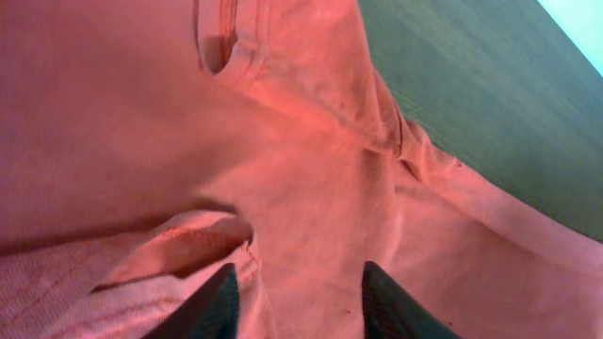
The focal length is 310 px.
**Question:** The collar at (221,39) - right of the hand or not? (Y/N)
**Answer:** N

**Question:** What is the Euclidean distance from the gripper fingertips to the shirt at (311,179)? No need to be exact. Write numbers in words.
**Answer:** seven centimetres

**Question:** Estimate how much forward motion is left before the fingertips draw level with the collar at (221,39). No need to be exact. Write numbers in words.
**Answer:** nine centimetres

